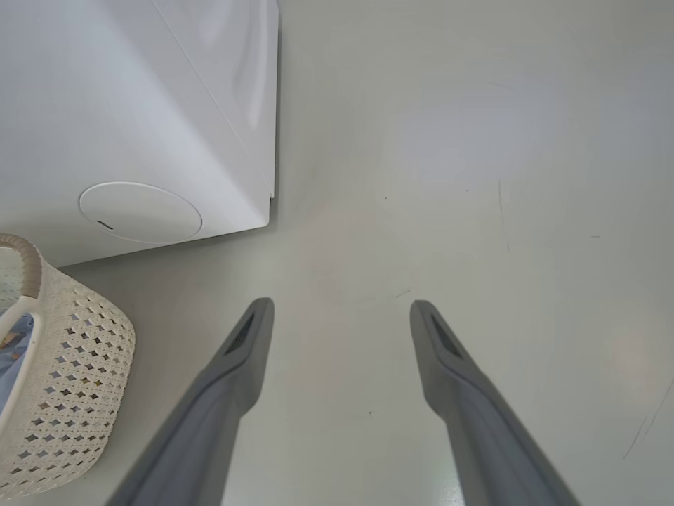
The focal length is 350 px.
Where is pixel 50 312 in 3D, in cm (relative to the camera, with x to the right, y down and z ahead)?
(-21.7, 4.5, 25.1)

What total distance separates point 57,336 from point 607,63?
595mm

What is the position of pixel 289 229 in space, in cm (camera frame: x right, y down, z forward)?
(-5.2, -2.6, 37.8)

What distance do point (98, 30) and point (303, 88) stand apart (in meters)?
0.32

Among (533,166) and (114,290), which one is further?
(114,290)

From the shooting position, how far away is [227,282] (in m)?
0.37

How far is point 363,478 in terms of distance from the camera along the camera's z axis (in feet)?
0.87

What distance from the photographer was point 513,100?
0.38m

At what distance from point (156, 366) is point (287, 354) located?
14.3cm

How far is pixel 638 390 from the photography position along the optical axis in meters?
0.25

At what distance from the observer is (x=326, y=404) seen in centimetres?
29.5

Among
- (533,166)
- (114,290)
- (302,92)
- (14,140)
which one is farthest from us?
(302,92)

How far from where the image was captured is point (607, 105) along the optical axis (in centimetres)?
35.0

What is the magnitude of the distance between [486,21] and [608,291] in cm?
36.9

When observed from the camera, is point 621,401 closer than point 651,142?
Yes

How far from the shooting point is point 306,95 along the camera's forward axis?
46.1 cm

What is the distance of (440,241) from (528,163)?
0.12 metres

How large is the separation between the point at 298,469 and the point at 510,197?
1.017ft

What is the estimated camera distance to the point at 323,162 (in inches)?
16.00

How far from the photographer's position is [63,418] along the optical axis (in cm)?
26.1

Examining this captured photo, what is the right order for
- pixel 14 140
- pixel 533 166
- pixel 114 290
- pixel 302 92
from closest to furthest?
pixel 14 140
pixel 533 166
pixel 114 290
pixel 302 92

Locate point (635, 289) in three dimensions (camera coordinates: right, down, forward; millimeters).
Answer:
(242, 30, 276)

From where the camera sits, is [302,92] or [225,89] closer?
[225,89]
